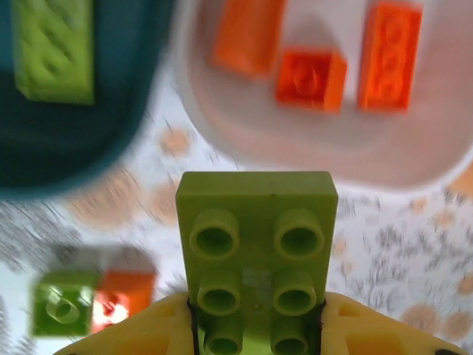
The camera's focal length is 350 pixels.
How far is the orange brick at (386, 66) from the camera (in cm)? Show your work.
Physical span ≈ 6.5 cm
Endpoints: (381, 109), (396, 2)
Span in pixels = √((396 − 381)² + (109 − 2)²) = 108 px
Distance = focal length × physical span / span in pixels = 350 × 6.5 / 108 = 21.1 cm
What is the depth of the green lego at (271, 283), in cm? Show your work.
Physical span ≈ 3.2 cm
Endpoints: (188, 283), (325, 283)
Span in pixels = 325 − 188 = 137 px
Distance = focal length × physical span / span in pixels = 350 × 3.2 / 137 = 8.2 cm
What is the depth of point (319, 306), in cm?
8.2
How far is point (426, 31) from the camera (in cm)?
22.1
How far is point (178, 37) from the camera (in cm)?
13.6
